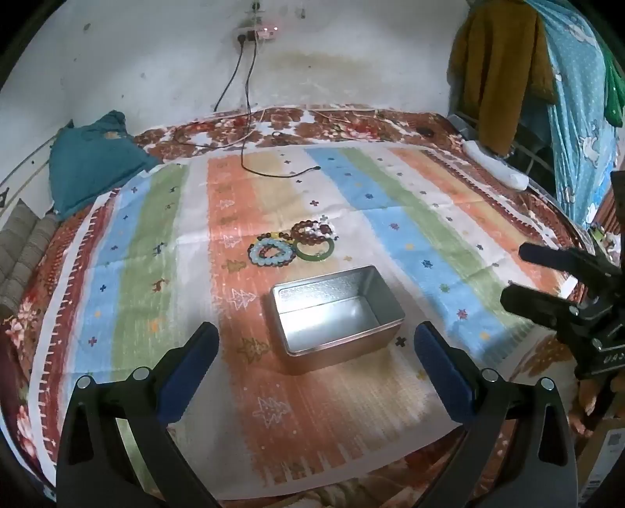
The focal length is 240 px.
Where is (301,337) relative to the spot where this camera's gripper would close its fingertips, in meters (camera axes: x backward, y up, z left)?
(-0.164, -0.067, 0.019)

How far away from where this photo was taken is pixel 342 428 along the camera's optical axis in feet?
0.695

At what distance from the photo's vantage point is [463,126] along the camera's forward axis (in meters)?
1.039

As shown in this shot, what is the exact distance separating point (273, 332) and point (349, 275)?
0.408ft

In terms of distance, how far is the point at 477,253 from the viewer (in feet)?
1.486

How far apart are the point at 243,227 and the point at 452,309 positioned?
40.5 cm

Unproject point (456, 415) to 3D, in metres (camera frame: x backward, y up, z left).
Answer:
(-0.061, -0.056, -0.050)

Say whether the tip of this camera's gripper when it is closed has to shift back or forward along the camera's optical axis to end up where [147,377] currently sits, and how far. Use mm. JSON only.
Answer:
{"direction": "back", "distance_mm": 70}

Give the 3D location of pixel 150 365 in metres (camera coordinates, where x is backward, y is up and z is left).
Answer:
(-0.236, -0.140, 0.217)

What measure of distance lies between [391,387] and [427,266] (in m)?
0.242

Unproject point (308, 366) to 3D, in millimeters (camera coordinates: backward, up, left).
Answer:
(-252, -122, 10)

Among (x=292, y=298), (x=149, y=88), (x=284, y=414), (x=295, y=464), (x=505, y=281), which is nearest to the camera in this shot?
(x=295, y=464)

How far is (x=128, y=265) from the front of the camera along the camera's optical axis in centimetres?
34.8

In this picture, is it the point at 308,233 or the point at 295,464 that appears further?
the point at 308,233

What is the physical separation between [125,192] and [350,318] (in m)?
0.660

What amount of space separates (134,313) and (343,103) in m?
1.187

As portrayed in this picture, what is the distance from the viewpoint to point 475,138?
989mm

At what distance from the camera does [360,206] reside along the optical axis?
1.721ft

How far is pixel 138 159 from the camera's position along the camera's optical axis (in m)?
0.592

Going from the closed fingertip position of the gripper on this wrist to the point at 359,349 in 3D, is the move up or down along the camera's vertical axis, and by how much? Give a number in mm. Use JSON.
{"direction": "down", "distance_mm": 74}

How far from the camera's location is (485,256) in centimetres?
44.9

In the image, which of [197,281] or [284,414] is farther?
[197,281]

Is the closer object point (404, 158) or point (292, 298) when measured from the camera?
point (292, 298)

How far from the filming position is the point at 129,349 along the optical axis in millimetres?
244

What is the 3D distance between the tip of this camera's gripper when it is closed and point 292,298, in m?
0.180

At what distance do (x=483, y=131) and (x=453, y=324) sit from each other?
44.07 inches

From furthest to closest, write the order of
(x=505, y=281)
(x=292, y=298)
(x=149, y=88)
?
(x=149, y=88), (x=505, y=281), (x=292, y=298)
